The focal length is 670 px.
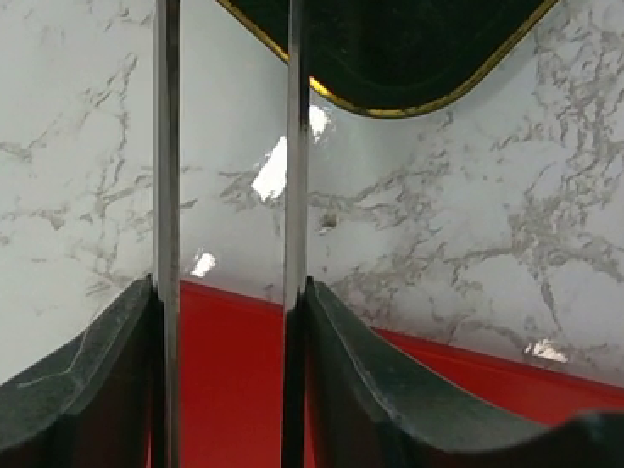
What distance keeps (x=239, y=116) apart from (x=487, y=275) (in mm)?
91

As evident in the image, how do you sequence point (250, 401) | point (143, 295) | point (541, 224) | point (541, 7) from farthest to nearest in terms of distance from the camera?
1. point (250, 401)
2. point (541, 224)
3. point (541, 7)
4. point (143, 295)

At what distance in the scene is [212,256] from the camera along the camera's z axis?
22.0cm

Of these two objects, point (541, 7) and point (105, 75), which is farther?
point (105, 75)

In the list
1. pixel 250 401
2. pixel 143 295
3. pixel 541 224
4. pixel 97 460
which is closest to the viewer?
pixel 97 460

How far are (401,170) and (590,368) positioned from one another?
0.256 feet

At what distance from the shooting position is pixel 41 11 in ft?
0.736

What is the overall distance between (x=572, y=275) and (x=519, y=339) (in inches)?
0.94

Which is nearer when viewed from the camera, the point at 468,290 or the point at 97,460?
the point at 97,460

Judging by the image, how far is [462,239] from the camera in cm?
20.3

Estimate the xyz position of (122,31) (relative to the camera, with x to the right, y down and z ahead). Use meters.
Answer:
(-0.065, -0.070, 0.219)

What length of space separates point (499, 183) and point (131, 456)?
135 mm

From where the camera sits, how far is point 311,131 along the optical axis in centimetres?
20.9

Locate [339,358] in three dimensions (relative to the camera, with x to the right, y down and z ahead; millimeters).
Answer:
(4, 19, 101)

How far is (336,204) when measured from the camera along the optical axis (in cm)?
21.0

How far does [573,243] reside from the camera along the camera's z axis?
19.8cm

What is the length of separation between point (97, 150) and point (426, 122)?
0.366 feet

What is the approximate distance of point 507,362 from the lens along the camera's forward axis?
201mm

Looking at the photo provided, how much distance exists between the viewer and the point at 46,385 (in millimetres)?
86

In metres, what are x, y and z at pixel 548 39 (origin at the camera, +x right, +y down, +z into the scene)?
(0.067, -0.055, 0.193)

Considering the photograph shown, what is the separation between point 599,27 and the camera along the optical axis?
0.625 feet

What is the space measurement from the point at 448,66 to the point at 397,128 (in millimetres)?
23
